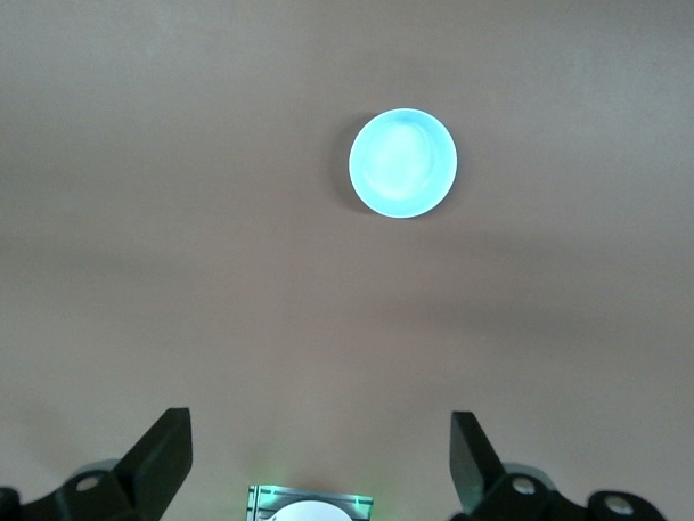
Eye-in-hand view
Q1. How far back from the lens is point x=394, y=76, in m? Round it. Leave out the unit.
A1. 0.50

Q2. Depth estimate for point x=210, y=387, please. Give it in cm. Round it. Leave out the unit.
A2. 61

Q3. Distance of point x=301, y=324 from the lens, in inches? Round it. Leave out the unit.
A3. 23

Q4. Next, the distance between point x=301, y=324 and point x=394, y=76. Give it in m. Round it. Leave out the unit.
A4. 0.33

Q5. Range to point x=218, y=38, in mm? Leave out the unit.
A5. 486

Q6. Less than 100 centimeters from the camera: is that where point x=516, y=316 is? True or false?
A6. true

